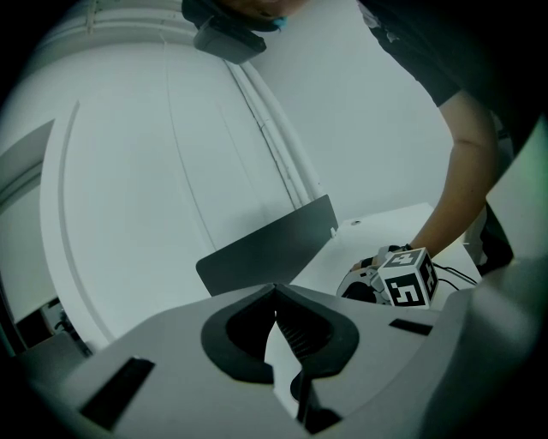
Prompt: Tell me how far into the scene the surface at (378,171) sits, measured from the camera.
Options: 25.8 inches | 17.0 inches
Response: 25.8 inches

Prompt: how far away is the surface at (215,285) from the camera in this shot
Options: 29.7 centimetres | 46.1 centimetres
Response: 29.7 centimetres

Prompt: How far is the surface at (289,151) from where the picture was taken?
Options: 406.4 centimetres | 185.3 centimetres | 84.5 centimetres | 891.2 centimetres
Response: 84.5 centimetres

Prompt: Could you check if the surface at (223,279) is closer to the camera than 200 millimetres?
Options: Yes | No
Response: No

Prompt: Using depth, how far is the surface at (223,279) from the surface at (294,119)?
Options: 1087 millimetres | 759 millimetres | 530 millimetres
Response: 1087 millimetres

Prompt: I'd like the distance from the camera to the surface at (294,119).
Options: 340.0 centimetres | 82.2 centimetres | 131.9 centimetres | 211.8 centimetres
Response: 82.2 centimetres

